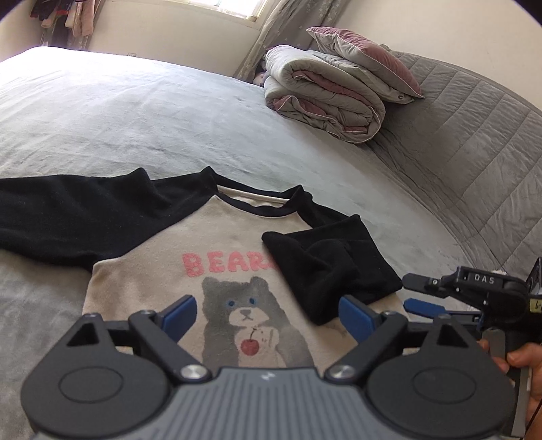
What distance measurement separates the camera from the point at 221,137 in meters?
0.492

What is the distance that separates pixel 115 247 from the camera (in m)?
0.199

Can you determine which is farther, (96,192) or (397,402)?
(96,192)

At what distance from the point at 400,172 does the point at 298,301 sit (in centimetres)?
87.5

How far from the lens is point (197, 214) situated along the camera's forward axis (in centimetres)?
29.1

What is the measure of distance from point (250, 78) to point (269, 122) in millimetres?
1578

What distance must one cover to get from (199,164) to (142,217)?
0.167 meters

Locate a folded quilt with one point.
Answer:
(325,95)

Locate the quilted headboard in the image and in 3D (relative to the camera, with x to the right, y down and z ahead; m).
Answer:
[474, 142], at (0.773, -0.357, 0.654)

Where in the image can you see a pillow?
[366,58]

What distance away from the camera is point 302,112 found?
883 mm

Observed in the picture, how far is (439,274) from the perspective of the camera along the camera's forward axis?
464 mm

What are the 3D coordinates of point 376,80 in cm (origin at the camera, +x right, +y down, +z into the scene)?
(46.0, -66.8, 84.2)

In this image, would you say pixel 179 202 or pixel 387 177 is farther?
pixel 387 177

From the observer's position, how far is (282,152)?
22.01 inches

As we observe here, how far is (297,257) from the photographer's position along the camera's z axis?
278 millimetres

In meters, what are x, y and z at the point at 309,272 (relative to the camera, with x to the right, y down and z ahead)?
(0.046, 0.038, 0.272)

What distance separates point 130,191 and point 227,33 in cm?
228.4

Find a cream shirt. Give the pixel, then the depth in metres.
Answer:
(142,271), 0.202 metres

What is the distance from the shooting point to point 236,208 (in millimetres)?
323

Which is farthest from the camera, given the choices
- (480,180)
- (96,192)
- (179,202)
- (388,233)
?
(480,180)
